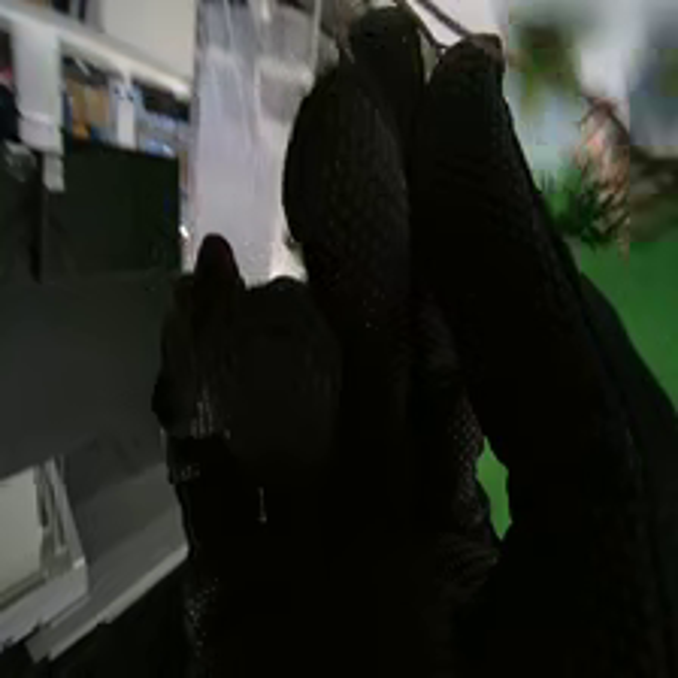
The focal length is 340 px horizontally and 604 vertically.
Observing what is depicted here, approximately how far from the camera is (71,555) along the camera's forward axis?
5.861ft

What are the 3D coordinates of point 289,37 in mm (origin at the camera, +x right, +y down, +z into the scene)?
(-400, -1266, 2564)

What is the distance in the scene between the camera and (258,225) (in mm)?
2853

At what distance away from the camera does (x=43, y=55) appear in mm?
452

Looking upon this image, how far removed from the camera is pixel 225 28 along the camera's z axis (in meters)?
2.783

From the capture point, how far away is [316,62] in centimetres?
256.6

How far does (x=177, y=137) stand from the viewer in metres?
4.122

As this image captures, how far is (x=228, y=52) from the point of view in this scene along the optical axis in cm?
279.9

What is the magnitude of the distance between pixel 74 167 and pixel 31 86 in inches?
6.94

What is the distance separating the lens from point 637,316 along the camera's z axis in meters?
1.037

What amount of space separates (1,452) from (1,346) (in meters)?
0.108

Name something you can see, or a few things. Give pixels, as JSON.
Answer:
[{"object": "blurred brown-green tuft", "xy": [594, 183]}]

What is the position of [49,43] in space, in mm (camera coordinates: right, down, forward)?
(-392, -221, 455)
